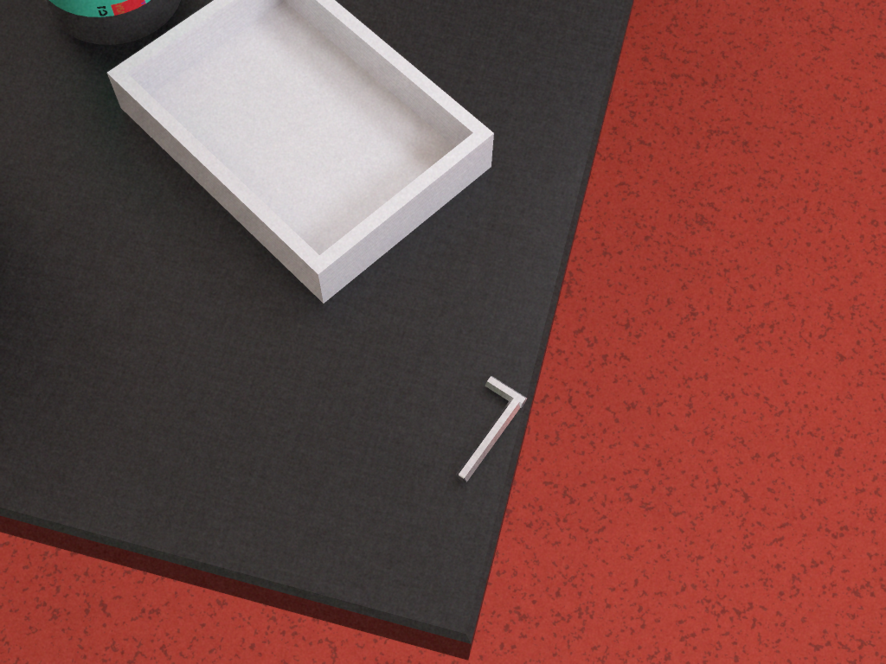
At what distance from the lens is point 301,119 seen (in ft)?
1.331

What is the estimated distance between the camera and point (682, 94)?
1.279 m

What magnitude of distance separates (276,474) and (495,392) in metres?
0.073

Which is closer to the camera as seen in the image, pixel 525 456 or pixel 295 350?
pixel 295 350

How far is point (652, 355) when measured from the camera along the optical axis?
113.6cm

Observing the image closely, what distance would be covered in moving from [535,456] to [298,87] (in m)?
0.721

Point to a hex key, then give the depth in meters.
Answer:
(494, 429), 0.354 meters

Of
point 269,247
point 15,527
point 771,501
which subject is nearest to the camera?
point 15,527

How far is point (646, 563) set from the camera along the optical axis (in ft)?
3.424

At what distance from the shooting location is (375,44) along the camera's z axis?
400 millimetres

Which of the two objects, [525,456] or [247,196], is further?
[525,456]

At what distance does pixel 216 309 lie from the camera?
376 millimetres

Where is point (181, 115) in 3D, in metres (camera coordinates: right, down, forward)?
(-0.093, -0.077, 0.406)

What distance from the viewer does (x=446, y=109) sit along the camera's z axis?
0.388 meters

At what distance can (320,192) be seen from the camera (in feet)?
1.287

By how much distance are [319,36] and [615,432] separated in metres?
0.739

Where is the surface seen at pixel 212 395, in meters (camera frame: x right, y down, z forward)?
(-0.073, 0.020, 0.362)

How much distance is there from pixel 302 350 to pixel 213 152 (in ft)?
0.271
